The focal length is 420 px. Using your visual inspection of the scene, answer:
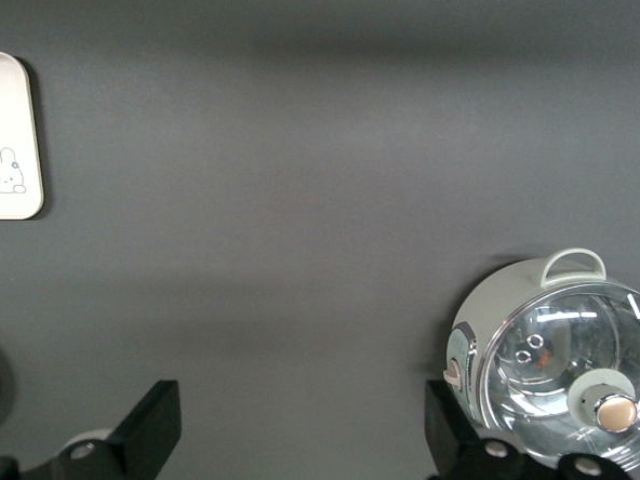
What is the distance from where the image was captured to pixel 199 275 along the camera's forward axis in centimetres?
60.1

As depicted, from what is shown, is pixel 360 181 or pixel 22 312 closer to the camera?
pixel 360 181

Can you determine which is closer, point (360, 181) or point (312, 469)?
point (360, 181)

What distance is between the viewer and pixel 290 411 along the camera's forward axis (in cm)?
63.1

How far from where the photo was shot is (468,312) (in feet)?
1.77

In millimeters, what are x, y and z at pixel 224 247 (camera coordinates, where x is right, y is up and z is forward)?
(-135, -10, 593)

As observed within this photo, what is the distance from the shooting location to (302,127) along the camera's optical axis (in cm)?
56.2

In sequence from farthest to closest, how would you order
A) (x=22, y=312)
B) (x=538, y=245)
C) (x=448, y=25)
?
1. (x=22, y=312)
2. (x=538, y=245)
3. (x=448, y=25)

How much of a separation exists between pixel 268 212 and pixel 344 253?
120 mm

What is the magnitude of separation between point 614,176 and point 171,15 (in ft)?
2.05

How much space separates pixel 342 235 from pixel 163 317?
0.29 m

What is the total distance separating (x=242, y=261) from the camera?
23.43 inches

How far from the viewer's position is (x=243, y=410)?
2.078 ft

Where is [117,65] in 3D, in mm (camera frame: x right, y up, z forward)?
(-270, 233, 558)

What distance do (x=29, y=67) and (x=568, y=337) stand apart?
801 mm

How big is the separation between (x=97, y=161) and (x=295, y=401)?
0.45 meters

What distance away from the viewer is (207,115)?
0.56m

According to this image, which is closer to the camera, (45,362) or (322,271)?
(322,271)

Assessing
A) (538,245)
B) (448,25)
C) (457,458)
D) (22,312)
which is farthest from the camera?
(22,312)

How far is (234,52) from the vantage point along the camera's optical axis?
1.805 ft

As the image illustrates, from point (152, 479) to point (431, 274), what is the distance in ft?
1.66

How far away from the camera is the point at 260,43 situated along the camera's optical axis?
54.7 cm

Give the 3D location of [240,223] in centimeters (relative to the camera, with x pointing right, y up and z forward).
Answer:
(-11.1, 2.3, 58.6)
